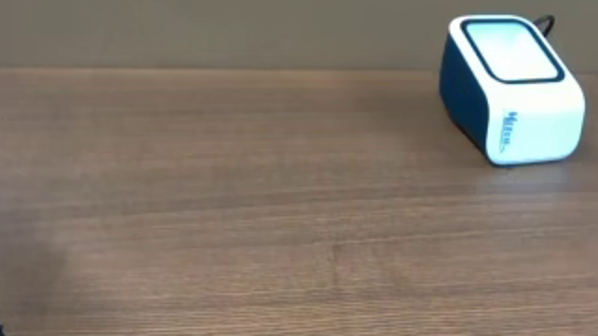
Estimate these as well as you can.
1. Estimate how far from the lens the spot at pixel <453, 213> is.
431mm
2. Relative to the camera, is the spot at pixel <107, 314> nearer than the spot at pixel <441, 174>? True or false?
True
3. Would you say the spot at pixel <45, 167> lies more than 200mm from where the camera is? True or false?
True
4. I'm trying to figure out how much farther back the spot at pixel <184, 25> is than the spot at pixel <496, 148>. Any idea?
113mm
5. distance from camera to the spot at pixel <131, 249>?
380mm
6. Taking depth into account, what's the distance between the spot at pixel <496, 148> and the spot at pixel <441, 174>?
49mm
